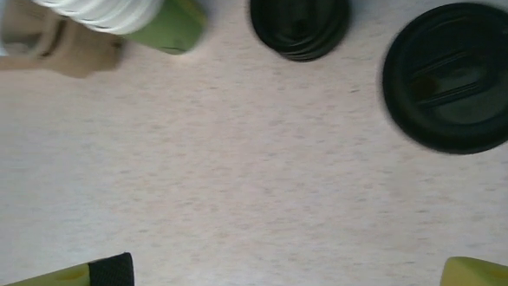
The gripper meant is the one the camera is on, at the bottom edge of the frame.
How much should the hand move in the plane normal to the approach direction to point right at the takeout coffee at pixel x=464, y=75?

0.100 m right, then 0.026 m up.

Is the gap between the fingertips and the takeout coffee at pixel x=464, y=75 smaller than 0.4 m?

Yes.

